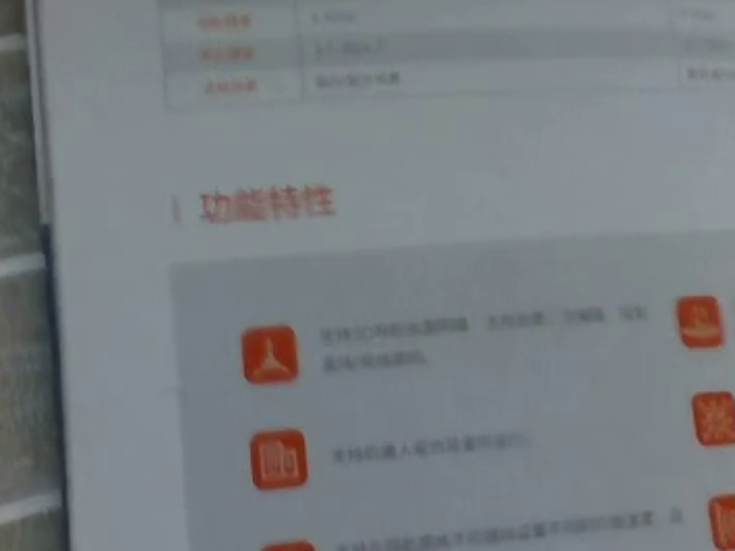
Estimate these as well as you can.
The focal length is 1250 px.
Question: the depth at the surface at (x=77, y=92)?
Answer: roughly 0.24 metres

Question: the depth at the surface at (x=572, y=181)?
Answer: roughly 0.26 metres

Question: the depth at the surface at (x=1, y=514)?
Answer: roughly 0.23 metres

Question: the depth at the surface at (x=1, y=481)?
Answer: roughly 0.23 metres

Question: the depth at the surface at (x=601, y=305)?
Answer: roughly 0.25 metres

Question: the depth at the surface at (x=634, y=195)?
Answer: roughly 0.26 metres

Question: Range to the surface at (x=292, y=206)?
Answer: roughly 0.24 metres

